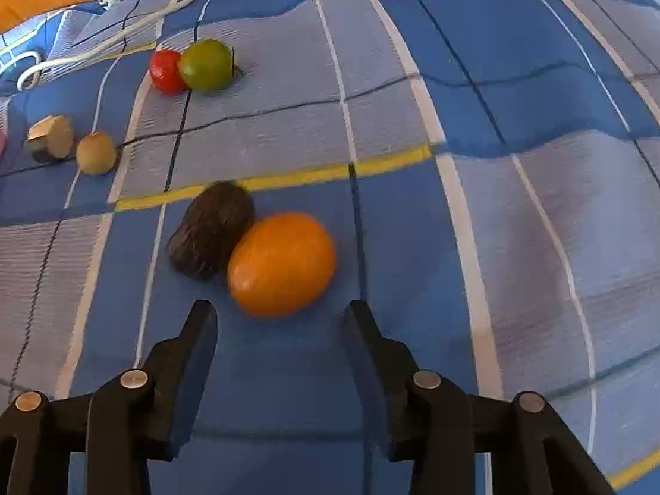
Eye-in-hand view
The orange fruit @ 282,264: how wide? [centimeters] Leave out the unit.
3.8
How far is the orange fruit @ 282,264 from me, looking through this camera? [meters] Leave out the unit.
0.117
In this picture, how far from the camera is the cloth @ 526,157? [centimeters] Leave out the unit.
13.8
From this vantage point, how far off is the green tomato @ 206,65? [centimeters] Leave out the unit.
19.9
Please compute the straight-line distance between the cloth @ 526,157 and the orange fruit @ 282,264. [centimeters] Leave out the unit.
12.1
